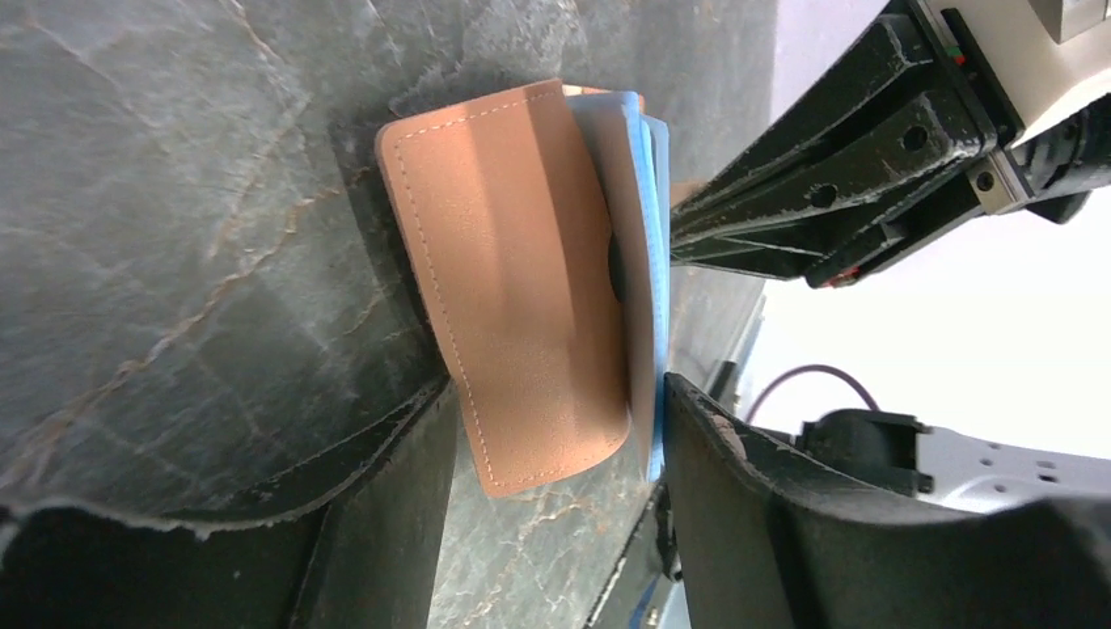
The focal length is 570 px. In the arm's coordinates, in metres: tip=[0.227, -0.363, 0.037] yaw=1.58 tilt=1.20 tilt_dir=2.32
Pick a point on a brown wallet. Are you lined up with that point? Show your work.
Brown wallet: at (488, 167)
Spot straight below the gripper: (557, 387)
Gap right in the image ≈ -0.021 m
Gap up in the image ≈ 0.055 m
Image right, in the arm's axes = (cos(yaw), sin(yaw)) = (cos(1.58), sin(1.58)) = (-0.009, 1.000)
Image up, in the arm's axes = (-sin(yaw), cos(yaw)) = (-1.000, -0.009)
Move = gap right · image right + gap up · image up = -0.021 · (-0.009, 1.000) + 0.055 · (-1.000, -0.009) = (-0.055, -0.021) m
New position = tip + move = (0.227, -0.363) + (-0.055, -0.021) = (0.172, -0.384) m
Length of the move = √((-0.055)² + (-0.021)²) = 0.059 m
Lined up (within 0.02 m)? 0.059 ≥ 0.02, so no
